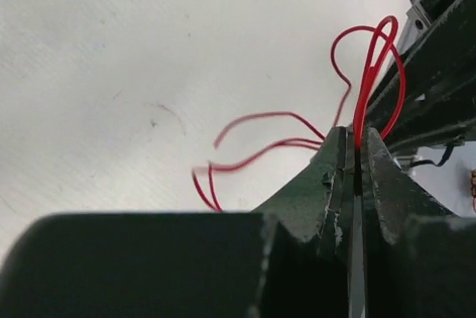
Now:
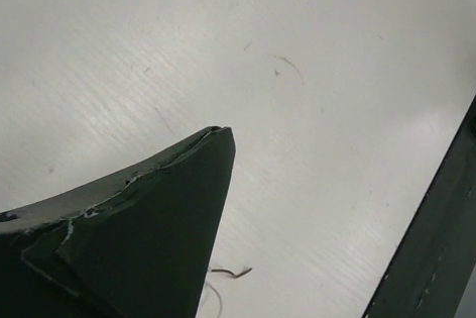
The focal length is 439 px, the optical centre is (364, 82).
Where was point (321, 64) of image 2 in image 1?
[204, 109]
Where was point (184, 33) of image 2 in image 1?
[31, 83]
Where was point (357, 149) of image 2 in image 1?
[246, 201]
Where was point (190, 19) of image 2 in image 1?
[40, 65]
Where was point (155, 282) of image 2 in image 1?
on the gripper
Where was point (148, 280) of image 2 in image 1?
on the gripper
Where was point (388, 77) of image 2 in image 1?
[277, 118]
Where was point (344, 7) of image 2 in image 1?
[229, 45]
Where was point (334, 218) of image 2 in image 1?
hidden
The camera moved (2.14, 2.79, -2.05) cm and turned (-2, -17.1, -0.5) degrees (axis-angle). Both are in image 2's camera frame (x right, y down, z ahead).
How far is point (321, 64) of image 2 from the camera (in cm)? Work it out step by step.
Match in image 1: (204, 109)
Lens distortion: small
With the camera's turn undone = (204, 109) rotated by (2, 17.1, 0.5) degrees = (342, 92)
Parallax in y = 92 - 64 = 28 px
Pixels from centre = 92 - 82 = 10 px
Depth = (focal length · move down - pixels from centre · move ahead) / parallax = (439 · 2.79 - 10 · (-2.05)) / 28 = (1224.81 - (-20.5)) / 28 = 1245.31 / 28 = 44.5 cm
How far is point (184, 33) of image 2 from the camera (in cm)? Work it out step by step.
Match in image 1: (31, 83)
Lens distortion: too large to triangulate
Estimated depth ≈ 34.9 cm
